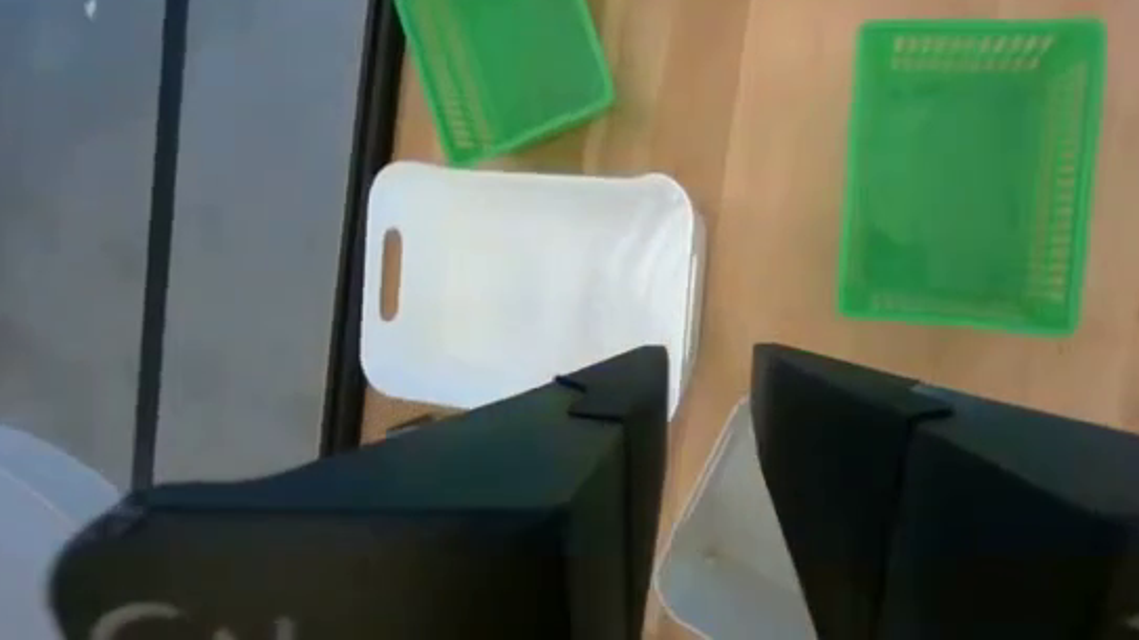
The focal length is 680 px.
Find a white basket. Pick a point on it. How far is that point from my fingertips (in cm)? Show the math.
Where the fingertips would meet: pixel (706, 386), depth ≈ 11.0 cm
White basket: pixel (525, 284), depth ≈ 42.1 cm
Ahead = object depth - fingertip depth = 42.1 - 11.0 = 31.1 cm
Right of the fingertips ≈ -8.3 cm
Down from the fingertips ≈ -0.9 cm
Distance = √(ahead² + right² + down²) = √(31.1² + (-8.3)² + (-0.9)²) = 32.2 cm
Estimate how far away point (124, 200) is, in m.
1.495
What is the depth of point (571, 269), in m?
0.412
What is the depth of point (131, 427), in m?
1.524
